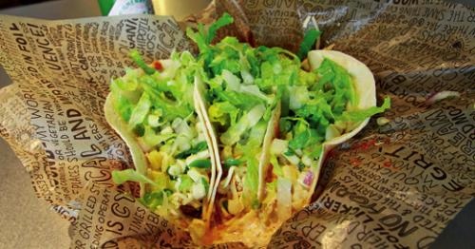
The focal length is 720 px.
Input: What distance is the taco at (165, 139) from the camera at (m)? Just the number.
Output: 0.54
Input: Camera-to-soft flour tortilla at (361, 94) range (m)? Just the number.
Output: 0.57
Input: Give me the range from the camera to the shredded lettuce at (364, 112). I need it in m. Just the number.
Output: 0.54
